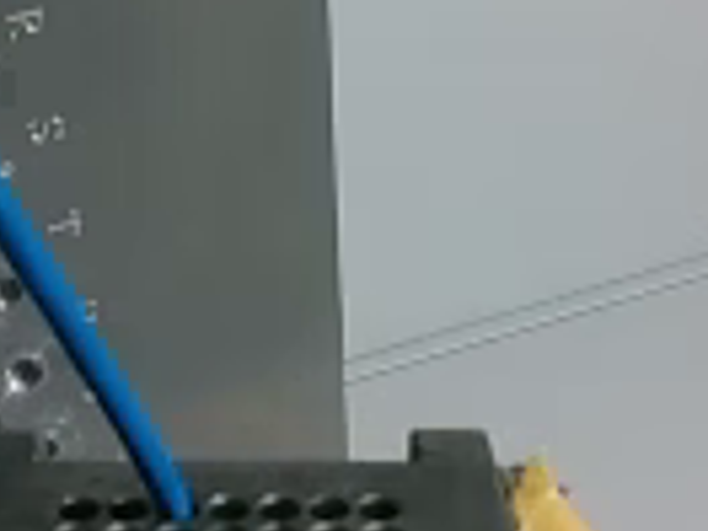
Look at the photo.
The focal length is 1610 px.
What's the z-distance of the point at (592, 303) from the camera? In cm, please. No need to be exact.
134 centimeters.

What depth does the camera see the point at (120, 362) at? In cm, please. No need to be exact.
29 centimeters.

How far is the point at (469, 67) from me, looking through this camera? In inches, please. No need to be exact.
46 inches.

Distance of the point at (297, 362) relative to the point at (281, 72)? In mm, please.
66 millimeters.

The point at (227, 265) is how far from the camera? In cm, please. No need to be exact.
29 centimeters.

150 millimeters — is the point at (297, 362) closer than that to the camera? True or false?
False.

